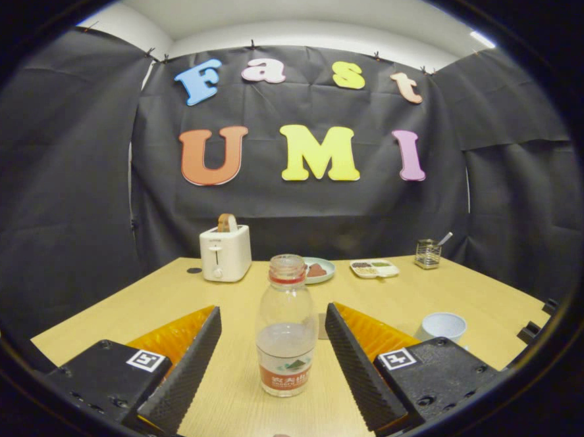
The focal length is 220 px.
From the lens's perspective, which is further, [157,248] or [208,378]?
[157,248]

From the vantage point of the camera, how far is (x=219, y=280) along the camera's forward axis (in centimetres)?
57.5

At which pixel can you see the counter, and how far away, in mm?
(160, 304), 407 mm

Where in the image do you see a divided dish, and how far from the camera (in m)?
(374,268), 0.668 m

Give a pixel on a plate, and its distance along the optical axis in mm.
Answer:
(330, 270), 661 mm

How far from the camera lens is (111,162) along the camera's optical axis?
65.5cm

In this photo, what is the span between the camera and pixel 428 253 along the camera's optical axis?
66.1 centimetres

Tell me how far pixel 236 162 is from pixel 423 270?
0.882 metres

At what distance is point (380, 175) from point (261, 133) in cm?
56.4

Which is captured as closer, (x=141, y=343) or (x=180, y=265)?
(x=141, y=343)

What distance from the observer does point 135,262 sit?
0.783 meters

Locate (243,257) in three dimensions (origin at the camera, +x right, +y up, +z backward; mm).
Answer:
(-147, -140, -644)

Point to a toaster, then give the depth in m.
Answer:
(224, 251), 0.570 m

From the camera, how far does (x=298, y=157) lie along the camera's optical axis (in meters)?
0.881

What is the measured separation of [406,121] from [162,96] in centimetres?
129.2

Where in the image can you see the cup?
(442, 326)

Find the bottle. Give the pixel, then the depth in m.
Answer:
(286, 327), 0.156 m

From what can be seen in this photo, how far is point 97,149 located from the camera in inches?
22.18

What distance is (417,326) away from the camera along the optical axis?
33.2 centimetres

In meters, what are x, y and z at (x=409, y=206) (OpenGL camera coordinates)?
(0.559, 0.073, -0.918)

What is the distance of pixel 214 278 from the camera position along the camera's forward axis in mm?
573

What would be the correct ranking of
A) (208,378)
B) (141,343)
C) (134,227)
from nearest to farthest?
(141,343), (208,378), (134,227)

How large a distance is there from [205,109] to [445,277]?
1.276 meters
